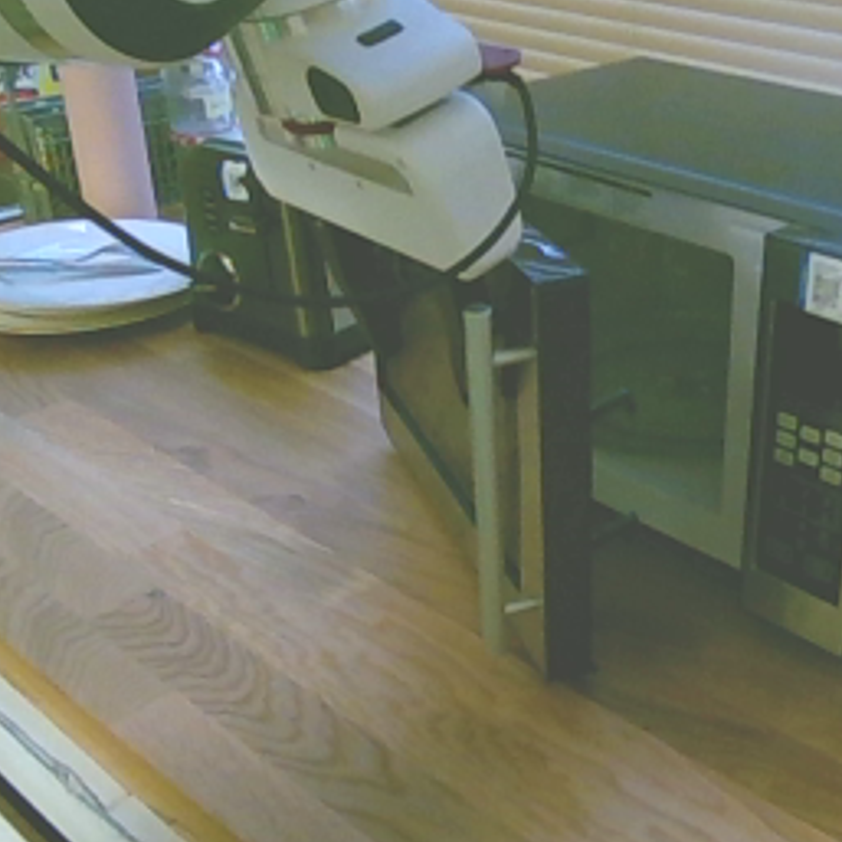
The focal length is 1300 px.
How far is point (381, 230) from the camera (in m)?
0.636
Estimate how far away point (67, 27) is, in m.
0.485
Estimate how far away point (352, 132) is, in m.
0.578
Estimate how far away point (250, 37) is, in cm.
56.9
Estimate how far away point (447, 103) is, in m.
0.572
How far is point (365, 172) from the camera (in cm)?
61.7
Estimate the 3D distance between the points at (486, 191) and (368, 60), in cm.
7.4
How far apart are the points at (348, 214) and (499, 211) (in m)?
0.105
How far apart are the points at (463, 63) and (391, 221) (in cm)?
9.1
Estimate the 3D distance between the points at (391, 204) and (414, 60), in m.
0.078
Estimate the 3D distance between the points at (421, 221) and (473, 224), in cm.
3.1
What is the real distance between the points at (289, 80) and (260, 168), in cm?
14.4
